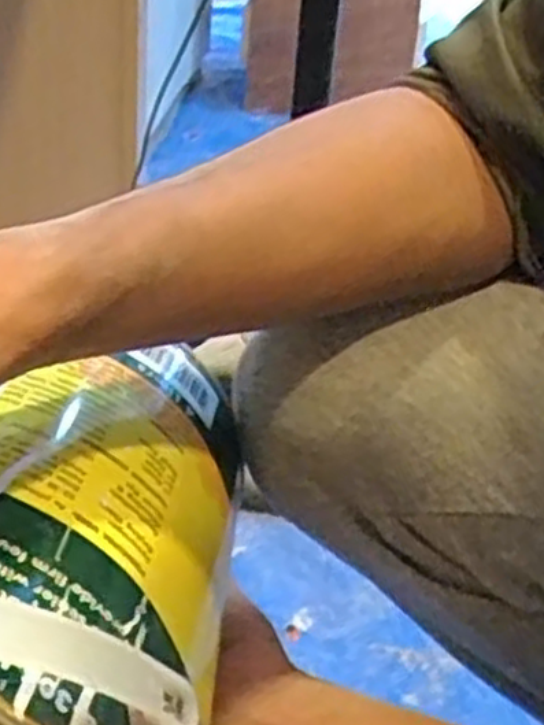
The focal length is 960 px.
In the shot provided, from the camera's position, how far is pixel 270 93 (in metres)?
2.215

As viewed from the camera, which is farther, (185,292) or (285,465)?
(285,465)

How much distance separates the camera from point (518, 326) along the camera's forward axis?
364mm

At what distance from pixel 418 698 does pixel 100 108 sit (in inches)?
36.64

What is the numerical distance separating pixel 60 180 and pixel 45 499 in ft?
3.835

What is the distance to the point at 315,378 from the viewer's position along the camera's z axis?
358mm

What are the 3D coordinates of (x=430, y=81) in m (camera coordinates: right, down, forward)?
(0.059, -0.106, 0.363)

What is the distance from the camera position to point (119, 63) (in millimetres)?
1289

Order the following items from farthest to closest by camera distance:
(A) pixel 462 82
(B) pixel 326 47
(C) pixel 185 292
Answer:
(B) pixel 326 47
(A) pixel 462 82
(C) pixel 185 292

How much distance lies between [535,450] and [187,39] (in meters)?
2.230

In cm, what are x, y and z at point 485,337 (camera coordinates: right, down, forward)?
(7.7, -0.9, 36.0)

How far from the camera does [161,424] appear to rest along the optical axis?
34.7cm

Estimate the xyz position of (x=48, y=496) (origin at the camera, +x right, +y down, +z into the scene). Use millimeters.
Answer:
(-66, 40, 278)

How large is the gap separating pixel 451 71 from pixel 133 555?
0.696ft

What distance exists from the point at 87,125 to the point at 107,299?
1.163 metres

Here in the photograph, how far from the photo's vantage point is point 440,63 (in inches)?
14.50

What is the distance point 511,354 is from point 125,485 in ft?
0.498

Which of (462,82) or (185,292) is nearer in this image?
(185,292)

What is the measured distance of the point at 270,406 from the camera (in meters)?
0.369

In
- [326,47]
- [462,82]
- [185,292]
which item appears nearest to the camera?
[185,292]

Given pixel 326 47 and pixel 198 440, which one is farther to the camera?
pixel 326 47

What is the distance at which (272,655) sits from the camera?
0.389 meters

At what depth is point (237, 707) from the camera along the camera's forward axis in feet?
1.215
